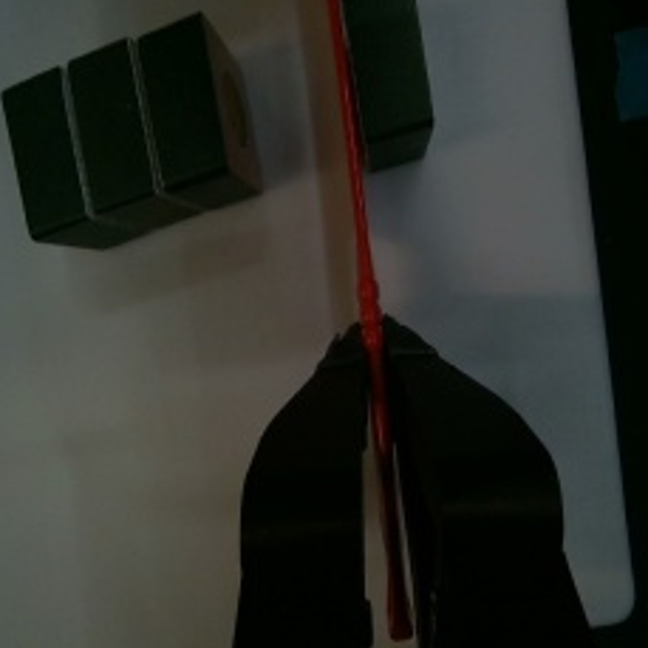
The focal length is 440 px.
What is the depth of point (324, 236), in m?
0.17
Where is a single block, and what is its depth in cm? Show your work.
Pixel: (383, 63)
Opposite edges: (351, 70), (424, 60)
Apparent size = √((424 − 351)² + (70 − 60)²) = 74 px
True size ≈ 2.1 cm
Depth = focal length × true size ÷ apparent size = 440 × 2.1 ÷ 74 = 12.5 cm
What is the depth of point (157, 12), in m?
0.17
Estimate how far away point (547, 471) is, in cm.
7.3
